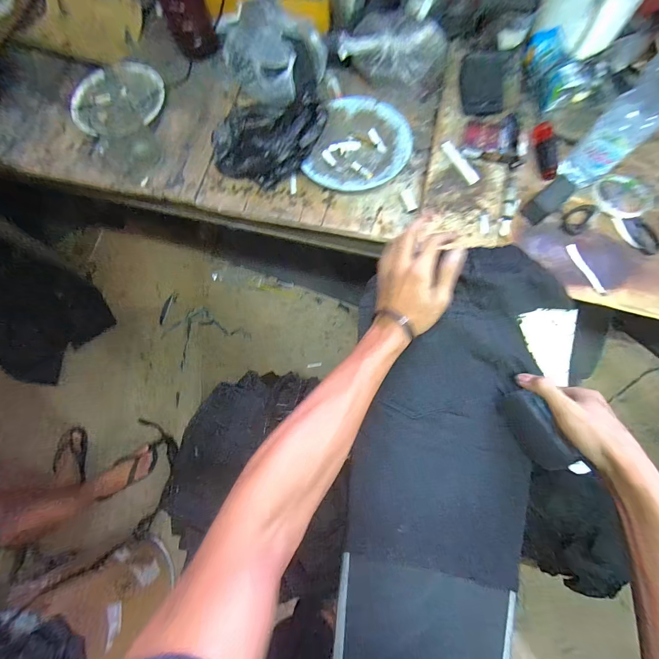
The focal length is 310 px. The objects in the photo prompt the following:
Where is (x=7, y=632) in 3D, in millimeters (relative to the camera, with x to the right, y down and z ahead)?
(-679, 640, 649)

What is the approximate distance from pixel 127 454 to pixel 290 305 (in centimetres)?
83.0

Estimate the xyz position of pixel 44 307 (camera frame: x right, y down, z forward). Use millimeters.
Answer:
(-1135, -87, 1224)

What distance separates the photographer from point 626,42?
1.846 ft

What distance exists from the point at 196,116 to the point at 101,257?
1098 millimetres

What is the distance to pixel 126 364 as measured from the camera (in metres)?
1.244

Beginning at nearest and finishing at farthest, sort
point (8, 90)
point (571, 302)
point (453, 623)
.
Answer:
1. point (453, 623)
2. point (571, 302)
3. point (8, 90)

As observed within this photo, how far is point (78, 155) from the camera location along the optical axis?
0.560m

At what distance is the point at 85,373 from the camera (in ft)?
4.147

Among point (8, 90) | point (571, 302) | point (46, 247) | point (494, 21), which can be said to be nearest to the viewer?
point (571, 302)

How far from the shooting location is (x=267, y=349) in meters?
1.282

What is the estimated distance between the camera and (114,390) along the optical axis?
1.246 m

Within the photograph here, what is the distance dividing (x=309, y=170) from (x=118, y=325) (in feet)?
3.831

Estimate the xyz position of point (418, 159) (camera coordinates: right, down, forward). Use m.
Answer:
(0.157, -0.300, 0.543)

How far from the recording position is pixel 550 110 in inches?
21.63

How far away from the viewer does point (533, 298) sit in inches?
16.78

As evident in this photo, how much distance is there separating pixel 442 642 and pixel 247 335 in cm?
111.3

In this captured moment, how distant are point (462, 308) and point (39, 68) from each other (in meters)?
0.903

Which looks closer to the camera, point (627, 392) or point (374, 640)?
point (374, 640)

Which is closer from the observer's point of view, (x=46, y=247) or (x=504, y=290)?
(x=504, y=290)

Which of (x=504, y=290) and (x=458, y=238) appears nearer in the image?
(x=504, y=290)

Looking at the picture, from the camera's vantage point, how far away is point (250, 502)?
23.2cm

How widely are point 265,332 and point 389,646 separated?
1.067m
